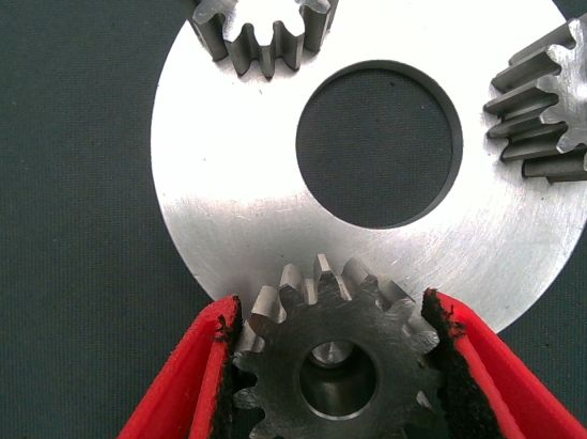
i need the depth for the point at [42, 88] 12.7cm
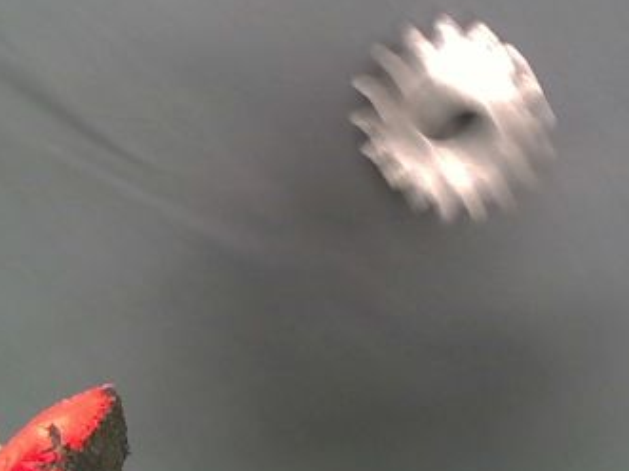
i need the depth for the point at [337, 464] 23.0cm
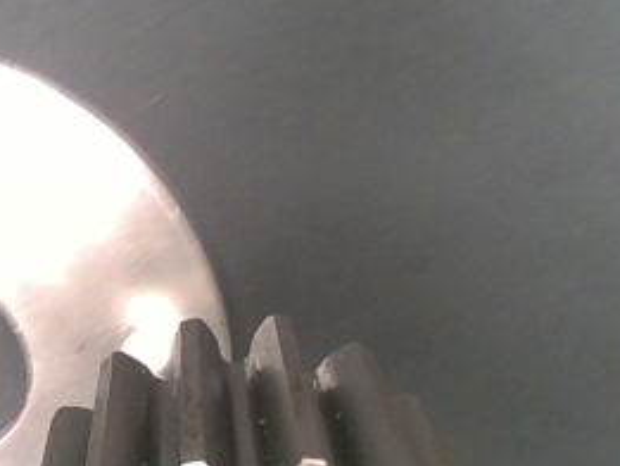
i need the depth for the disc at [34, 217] 17.7cm
